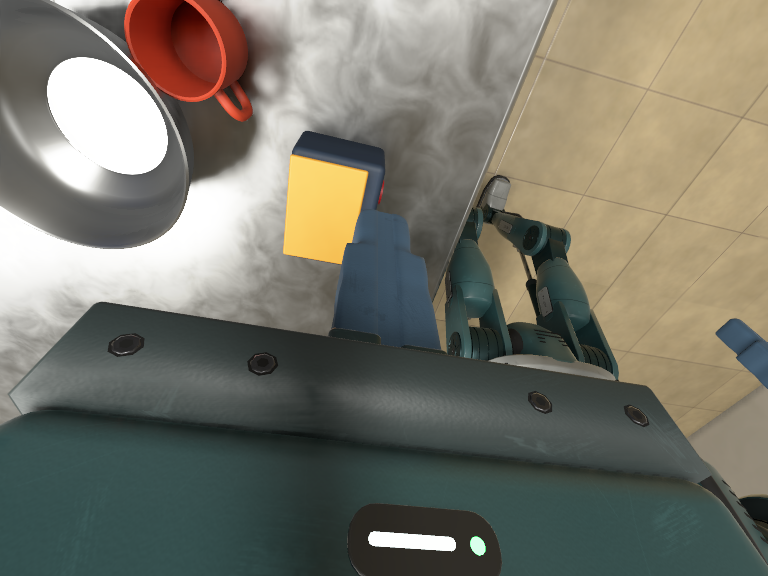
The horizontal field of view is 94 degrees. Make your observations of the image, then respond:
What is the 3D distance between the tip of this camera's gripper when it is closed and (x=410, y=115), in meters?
0.363

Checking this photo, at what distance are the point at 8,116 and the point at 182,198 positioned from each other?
23.1cm

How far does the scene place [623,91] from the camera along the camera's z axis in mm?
1246

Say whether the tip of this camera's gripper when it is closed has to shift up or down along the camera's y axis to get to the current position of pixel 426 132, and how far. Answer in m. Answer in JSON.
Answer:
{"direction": "up", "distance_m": 0.180}

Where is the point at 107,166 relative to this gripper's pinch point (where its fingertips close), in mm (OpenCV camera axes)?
(-371, -140, 330)

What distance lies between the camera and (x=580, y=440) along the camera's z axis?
0.203ft

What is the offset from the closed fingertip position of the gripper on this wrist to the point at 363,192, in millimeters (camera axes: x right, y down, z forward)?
(-23, -91, 276)

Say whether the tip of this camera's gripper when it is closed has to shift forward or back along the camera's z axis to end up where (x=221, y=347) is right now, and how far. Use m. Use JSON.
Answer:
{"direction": "back", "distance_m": 0.092}

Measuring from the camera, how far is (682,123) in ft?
4.311

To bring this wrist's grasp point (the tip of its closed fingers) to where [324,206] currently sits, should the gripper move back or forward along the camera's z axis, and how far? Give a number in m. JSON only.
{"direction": "forward", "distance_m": 0.285}

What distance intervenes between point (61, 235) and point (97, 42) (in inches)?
8.91

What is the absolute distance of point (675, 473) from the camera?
0.203 ft

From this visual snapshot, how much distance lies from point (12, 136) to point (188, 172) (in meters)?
0.239

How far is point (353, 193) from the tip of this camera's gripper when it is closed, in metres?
0.292

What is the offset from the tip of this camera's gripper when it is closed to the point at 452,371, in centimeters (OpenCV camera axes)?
(1.5, 3.9, -8.4)

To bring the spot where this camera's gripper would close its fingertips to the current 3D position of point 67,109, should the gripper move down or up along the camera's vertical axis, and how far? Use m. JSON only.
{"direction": "up", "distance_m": 0.196}

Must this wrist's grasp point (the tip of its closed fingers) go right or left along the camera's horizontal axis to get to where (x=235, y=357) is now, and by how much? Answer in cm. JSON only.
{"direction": "left", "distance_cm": 2.2}

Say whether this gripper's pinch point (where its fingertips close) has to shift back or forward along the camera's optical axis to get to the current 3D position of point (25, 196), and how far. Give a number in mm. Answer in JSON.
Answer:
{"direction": "forward", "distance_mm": 283}

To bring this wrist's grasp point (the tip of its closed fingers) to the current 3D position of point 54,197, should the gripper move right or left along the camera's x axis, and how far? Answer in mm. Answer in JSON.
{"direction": "left", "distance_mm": 419}

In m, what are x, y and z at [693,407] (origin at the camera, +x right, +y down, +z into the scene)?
(2.116, 0.817, 2.437)
